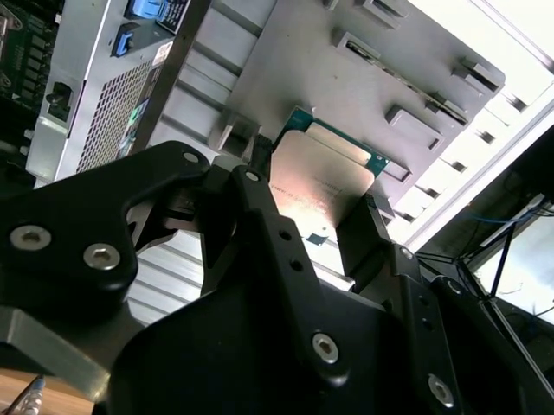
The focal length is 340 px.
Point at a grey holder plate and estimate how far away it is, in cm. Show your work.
Pixel: (297, 65)
Edges: (264, 29), (457, 134)
Apparent size = √((457 - 264)² + (134 - 29)²) = 220 px
Actual size ≈ 21.6 cm
Distance from the camera = focal length × actual size / apparent size = 340 × 21.6 / 220 = 33.4 cm
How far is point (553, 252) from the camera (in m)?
1.320
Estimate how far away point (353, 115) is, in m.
0.337
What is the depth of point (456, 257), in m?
1.476
